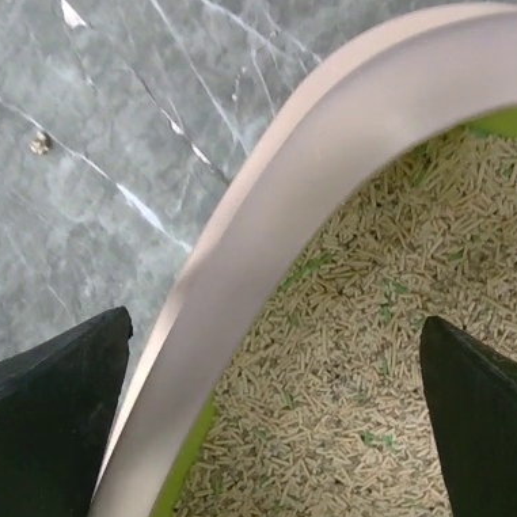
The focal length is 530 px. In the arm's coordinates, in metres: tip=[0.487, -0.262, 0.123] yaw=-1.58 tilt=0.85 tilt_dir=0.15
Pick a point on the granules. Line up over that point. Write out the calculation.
Granules: pixel (514, 246)
Going straight down, the gripper lands at: (274, 325)
Gap right in the image: about 0.082 m
Gap up in the image: about 0.023 m
Image right, in the arm's axes = (cos(yaw), sin(yaw)) = (cos(-1.58), sin(-1.58)) = (-0.009, -1.000)
Image up, in the arm's axes = (-sin(yaw), cos(yaw)) = (1.000, -0.009)
Move = gap right * image right + gap up * image up = 0.082 * (-0.009, -1.000) + 0.023 * (1.000, -0.009) = (0.022, -0.082) m
Target = tip + move = (0.487, -0.262) + (0.022, -0.082) = (0.509, -0.344) m
Distance to move = sqrt(0.022^2 + (-0.082)^2) = 0.085 m
Lined up before moving (within 0.02 m)? 0.085 >= 0.02, so no
